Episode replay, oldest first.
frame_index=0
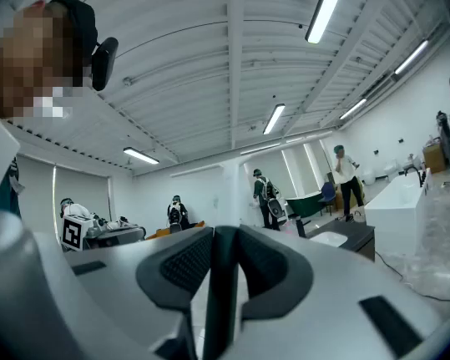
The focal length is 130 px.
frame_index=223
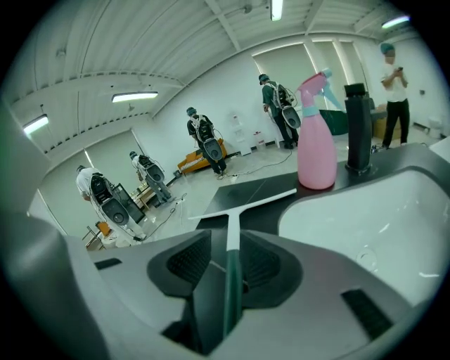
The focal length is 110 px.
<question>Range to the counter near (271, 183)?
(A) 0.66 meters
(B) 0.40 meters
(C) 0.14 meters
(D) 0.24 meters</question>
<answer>D</answer>
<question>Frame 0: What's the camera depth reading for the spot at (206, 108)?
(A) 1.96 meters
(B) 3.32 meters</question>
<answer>A</answer>
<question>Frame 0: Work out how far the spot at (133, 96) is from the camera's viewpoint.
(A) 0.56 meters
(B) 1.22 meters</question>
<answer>B</answer>
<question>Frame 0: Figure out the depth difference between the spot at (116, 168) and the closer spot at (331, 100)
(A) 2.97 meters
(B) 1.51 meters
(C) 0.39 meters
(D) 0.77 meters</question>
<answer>D</answer>
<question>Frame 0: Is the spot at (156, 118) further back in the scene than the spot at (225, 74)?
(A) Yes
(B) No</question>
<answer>A</answer>
